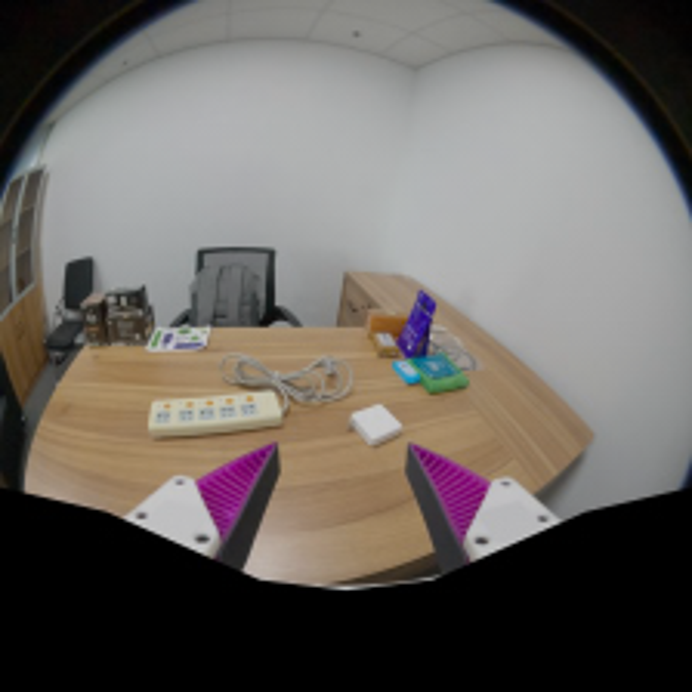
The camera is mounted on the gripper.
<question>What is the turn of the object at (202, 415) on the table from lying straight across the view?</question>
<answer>Approx. 23 deg</answer>
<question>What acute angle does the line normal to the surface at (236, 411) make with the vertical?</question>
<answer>Approx. 1 deg</answer>
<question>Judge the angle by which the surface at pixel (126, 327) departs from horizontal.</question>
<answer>Approx. 87 deg</answer>
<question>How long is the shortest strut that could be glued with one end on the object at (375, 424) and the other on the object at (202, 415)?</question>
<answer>Approx. 0.130 meters</answer>
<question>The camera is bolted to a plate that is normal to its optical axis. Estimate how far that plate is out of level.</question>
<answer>Approx. 61 deg</answer>
